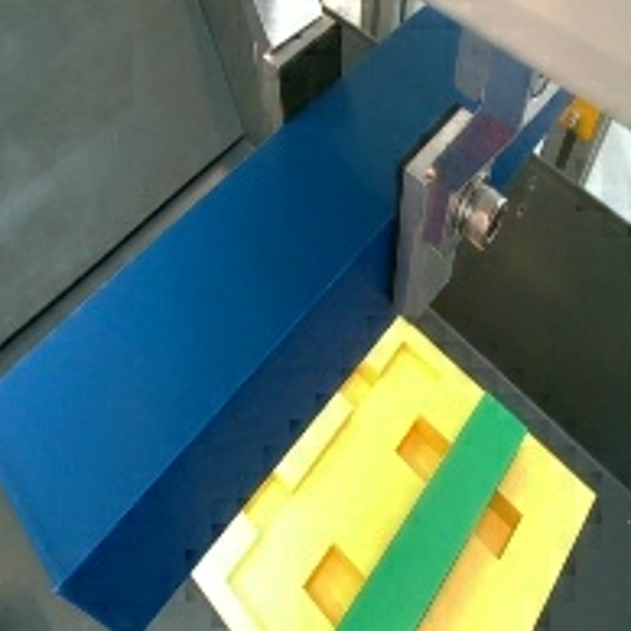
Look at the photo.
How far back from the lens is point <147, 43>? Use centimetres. 56.4 centimetres
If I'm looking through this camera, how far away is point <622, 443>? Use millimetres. 404 millimetres
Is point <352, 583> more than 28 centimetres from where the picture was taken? yes
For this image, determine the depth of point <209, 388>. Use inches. 4.1 inches
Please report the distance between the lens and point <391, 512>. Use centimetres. 36.3 centimetres
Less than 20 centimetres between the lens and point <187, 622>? no
